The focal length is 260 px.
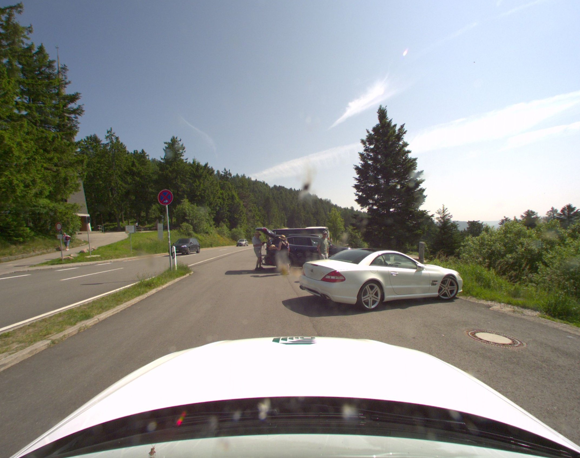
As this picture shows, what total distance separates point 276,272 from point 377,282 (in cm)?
607

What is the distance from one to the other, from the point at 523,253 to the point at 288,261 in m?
16.6

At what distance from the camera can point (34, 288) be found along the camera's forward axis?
26.8 feet

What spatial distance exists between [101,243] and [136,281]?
87.3 feet

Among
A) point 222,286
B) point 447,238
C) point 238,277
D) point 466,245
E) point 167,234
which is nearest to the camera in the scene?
point 222,286

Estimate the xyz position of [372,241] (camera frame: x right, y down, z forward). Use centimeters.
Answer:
(665, 104, 2090)

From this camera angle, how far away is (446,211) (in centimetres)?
2822

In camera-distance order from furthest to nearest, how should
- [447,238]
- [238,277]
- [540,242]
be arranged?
[447,238] → [540,242] → [238,277]

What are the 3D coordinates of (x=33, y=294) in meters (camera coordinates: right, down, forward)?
(-7.14, 1.81, 7.25)

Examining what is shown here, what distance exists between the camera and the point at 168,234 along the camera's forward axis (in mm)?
42236

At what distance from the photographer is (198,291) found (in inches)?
291

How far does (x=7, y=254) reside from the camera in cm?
1970

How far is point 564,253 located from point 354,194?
39.1 feet

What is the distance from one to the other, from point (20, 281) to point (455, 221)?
33.5 metres

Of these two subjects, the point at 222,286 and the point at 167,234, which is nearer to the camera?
the point at 222,286

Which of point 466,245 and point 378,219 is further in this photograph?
point 466,245

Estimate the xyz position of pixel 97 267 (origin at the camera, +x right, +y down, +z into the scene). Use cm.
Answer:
(-1099, 220, 1494)

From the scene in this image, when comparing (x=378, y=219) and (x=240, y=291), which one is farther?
(x=378, y=219)

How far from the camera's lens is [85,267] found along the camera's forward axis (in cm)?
1558

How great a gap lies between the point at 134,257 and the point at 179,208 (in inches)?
1034

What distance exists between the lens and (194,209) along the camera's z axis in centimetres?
5109

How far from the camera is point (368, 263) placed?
580cm

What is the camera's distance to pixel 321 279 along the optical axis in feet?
18.3
